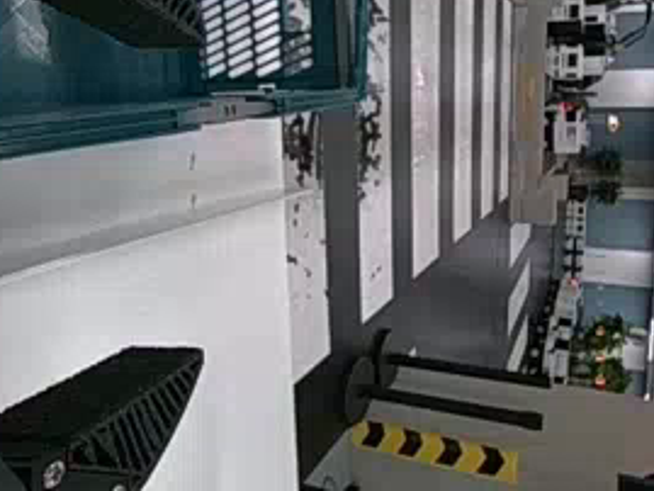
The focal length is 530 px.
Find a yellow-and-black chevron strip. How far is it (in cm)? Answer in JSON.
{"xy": [431, 448], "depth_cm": 241.4}
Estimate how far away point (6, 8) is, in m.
0.310
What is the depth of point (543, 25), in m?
7.375
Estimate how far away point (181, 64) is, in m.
0.434
